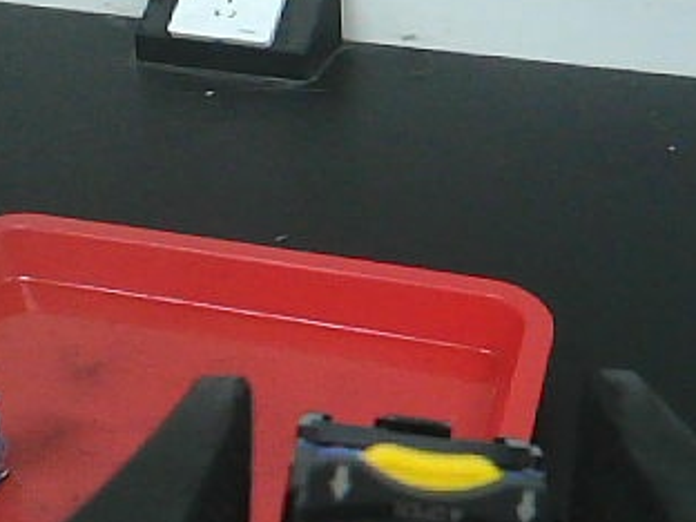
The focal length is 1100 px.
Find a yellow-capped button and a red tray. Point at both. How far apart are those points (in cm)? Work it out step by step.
Yellow-capped button: at (438, 471), depth ≈ 11.1 cm
Red tray: at (94, 322), depth ≈ 58.9 cm
Offset in the image plane ≈ 17.8 cm
Depth offset = 58.9 - 11.1 = 47.8 cm
Distance = sqrt(offset in the image plane^2 + depth offset^2) = sqrt(17.8^2 + 47.8^2) = 51.0 cm
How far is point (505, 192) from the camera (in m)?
0.716
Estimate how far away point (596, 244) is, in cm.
66.4
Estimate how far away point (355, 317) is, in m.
0.583
